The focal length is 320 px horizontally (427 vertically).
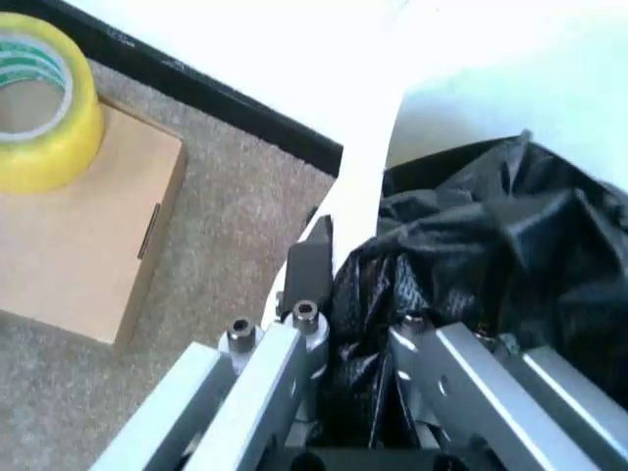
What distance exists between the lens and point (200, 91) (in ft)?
1.352

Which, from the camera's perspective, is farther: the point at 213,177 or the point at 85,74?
the point at 213,177

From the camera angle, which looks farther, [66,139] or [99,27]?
[99,27]

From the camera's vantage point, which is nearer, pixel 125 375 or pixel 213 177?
pixel 125 375

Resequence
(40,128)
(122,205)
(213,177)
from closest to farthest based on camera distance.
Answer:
(40,128) → (122,205) → (213,177)

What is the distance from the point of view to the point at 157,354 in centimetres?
35.0

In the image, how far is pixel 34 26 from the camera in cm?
28.4

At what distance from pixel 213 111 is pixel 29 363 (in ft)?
0.957

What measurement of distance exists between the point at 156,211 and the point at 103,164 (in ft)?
0.206

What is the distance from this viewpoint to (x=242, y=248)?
0.417 meters

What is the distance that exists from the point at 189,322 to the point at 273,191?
0.562ft

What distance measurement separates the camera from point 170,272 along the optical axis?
0.378m

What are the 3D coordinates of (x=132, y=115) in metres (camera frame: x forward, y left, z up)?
(0.352, 0.200, 0.102)

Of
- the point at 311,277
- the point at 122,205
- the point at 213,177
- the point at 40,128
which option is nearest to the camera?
the point at 311,277

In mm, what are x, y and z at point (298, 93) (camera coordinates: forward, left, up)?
(393, 16, 133)

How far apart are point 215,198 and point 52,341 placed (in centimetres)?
20.6

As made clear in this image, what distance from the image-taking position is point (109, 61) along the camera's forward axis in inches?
15.66

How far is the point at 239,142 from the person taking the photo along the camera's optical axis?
0.449m

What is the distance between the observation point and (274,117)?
0.427 meters

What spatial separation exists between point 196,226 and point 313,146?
0.588 feet

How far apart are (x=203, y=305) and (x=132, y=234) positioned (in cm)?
10.2

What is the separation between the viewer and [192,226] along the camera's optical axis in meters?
0.401

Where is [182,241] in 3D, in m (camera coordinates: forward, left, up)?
(0.391, 0.161, -0.005)
